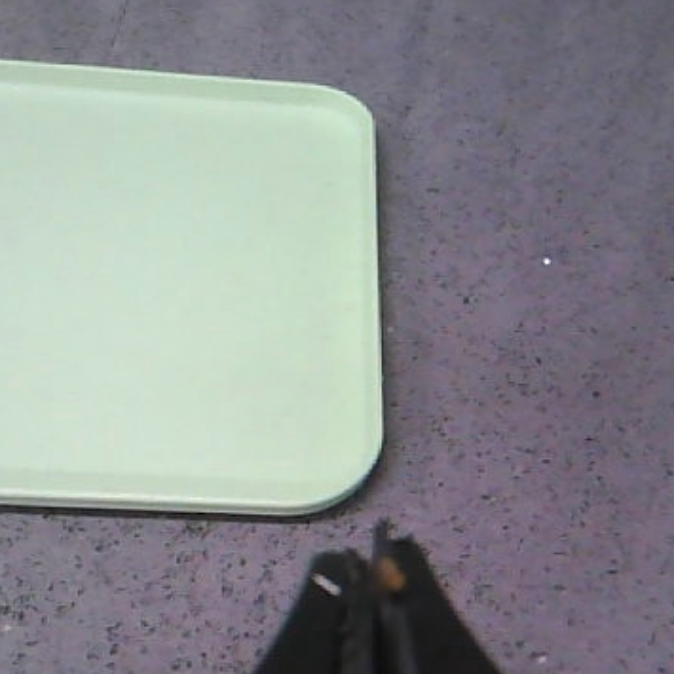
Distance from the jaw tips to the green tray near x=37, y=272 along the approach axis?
Roughly 27.8 centimeters ahead of the tips.
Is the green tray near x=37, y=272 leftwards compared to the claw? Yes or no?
yes
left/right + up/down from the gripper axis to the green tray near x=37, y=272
Shift 13.5 centimeters left and 2.9 centimeters down.
